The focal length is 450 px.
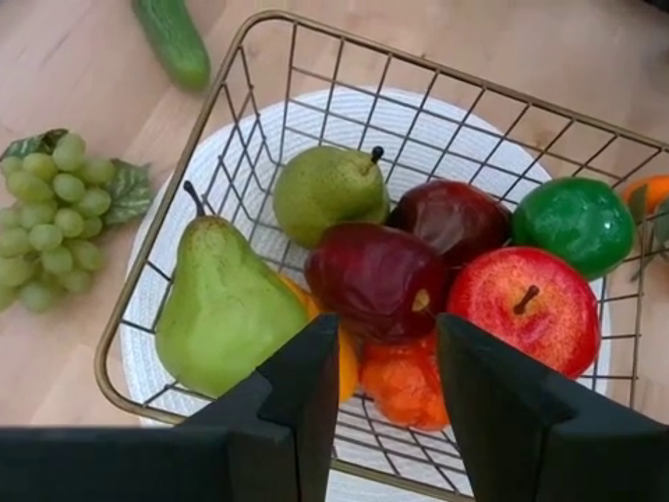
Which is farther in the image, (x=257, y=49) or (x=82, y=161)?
(x=257, y=49)

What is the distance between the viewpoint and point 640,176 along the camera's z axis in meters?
0.40

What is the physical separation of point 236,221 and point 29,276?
0.14 meters

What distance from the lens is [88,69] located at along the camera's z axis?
14.32 inches

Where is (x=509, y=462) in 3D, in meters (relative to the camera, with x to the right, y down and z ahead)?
(0.026, 0.032, 0.067)

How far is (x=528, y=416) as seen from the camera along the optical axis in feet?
0.20

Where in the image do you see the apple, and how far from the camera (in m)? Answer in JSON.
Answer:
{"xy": [524, 307], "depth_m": 0.219}

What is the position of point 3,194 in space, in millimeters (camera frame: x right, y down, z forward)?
(-239, -41, 328)

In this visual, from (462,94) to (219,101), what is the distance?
0.21 meters

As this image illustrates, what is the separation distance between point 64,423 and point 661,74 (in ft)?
1.96

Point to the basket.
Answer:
(259,84)

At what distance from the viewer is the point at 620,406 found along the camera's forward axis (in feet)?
0.20

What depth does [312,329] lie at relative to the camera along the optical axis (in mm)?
94

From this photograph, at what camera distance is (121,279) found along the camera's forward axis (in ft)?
1.06

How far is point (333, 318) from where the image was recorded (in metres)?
0.10

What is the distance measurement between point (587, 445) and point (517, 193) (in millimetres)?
361

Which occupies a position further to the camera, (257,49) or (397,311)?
(257,49)

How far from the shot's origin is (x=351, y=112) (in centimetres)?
38.2

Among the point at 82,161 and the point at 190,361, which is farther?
the point at 82,161
